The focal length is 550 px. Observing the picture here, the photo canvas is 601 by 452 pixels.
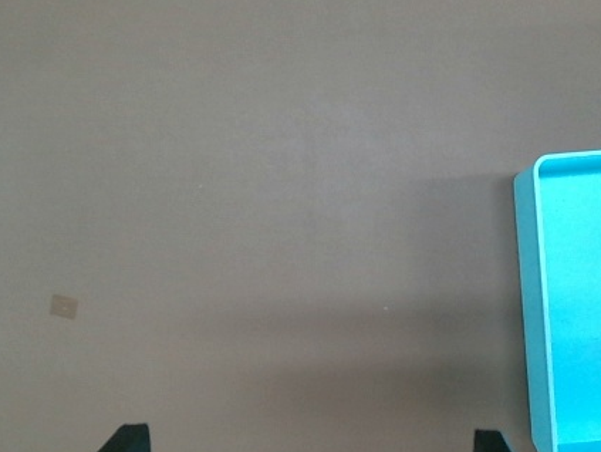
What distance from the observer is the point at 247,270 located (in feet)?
1.981

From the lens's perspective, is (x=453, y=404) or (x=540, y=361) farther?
(x=453, y=404)

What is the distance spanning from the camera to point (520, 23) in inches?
22.34

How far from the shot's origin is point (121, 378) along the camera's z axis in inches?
24.46

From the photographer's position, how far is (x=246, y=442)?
607 mm

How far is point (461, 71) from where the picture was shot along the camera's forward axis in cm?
57.5

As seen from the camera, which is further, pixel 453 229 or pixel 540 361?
pixel 453 229

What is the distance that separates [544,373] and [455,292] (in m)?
0.127

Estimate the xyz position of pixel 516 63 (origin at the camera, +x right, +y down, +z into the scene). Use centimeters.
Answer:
(23.0, -17.3, 56.9)

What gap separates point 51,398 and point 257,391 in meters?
0.231

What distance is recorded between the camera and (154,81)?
0.612 metres

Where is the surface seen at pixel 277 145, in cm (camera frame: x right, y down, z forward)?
(-2.3, -8.6, 59.8)

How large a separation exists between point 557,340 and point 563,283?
0.204 feet

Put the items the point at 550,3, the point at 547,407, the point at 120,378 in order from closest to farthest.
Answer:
1. the point at 547,407
2. the point at 550,3
3. the point at 120,378

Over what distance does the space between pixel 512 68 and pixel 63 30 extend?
0.483m

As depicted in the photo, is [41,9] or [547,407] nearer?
[547,407]

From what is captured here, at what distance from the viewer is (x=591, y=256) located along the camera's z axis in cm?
56.1

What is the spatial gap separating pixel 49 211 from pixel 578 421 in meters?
0.623

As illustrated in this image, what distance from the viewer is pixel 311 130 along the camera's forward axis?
594 mm

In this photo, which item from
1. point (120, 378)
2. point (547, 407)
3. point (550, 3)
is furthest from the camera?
point (120, 378)

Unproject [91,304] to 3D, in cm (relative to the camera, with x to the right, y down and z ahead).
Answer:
(-22.8, 8.7, 62.3)

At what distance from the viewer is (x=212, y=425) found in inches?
24.05

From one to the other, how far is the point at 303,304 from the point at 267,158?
16.2 centimetres
